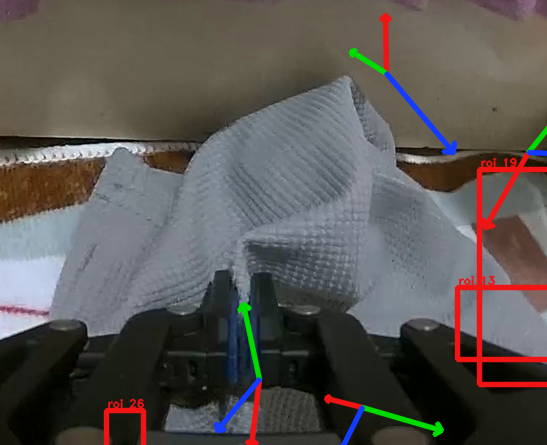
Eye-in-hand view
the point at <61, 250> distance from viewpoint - 0.153 m
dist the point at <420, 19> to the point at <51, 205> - 0.147 m
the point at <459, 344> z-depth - 0.092 m
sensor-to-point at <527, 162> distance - 0.374 m
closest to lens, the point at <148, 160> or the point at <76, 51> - the point at <76, 51>
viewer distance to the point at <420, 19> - 0.188 m
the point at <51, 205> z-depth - 0.160 m
